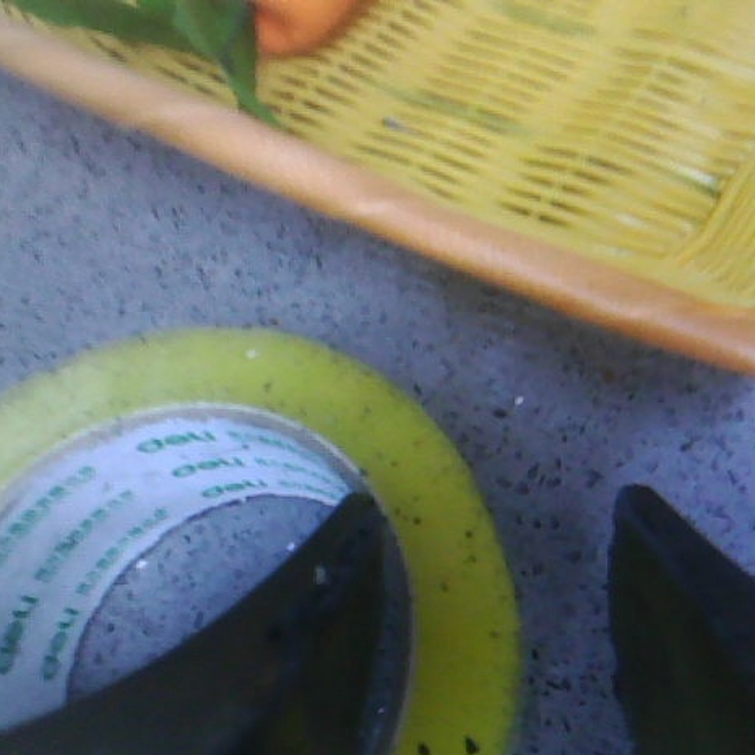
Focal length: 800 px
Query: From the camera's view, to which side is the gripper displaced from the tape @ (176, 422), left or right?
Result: right
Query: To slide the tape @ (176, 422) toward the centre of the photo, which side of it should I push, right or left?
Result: left
